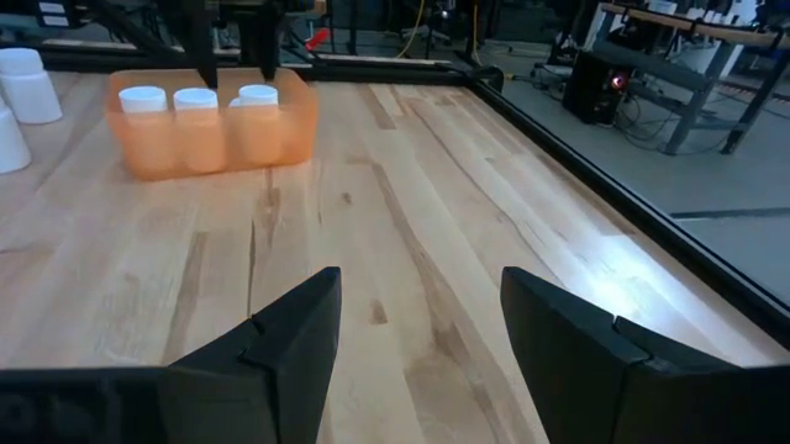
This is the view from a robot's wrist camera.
Input: Tell me the along-axis distance from the gripper's tips to the white cap located at 143,99. Answer in centimetres.
Output: ~26.3 centimeters
Input: Is it a move to the right to line the TCP up with the white cap located at 143,99? Reply YES or NO.
Output: NO
Input: wrist view, how much up or down to line the jaws with the white cap located at 143,99? Answer in centimetres.
Output: Up 3.2 centimeters
